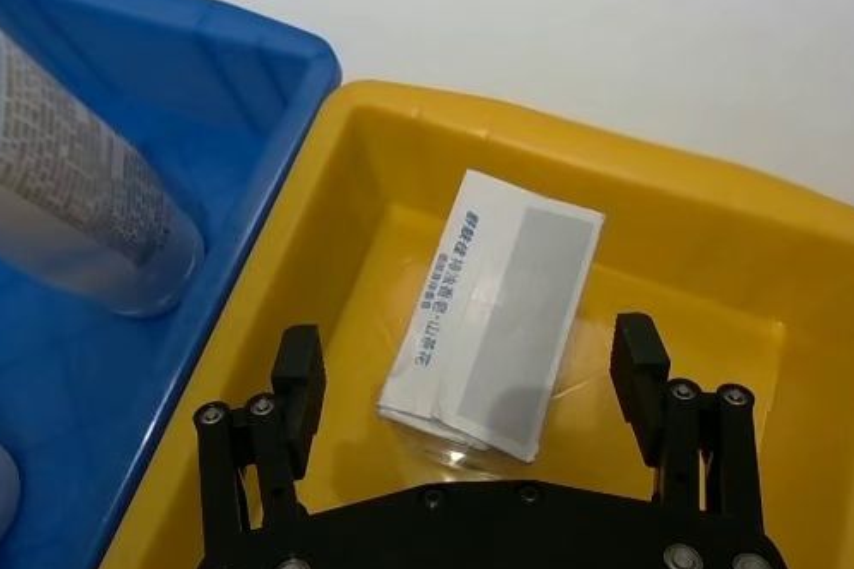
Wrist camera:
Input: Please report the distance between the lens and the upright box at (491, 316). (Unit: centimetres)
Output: 13.4 cm
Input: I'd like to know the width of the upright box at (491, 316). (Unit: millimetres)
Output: 31 mm
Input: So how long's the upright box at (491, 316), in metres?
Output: 0.054 m
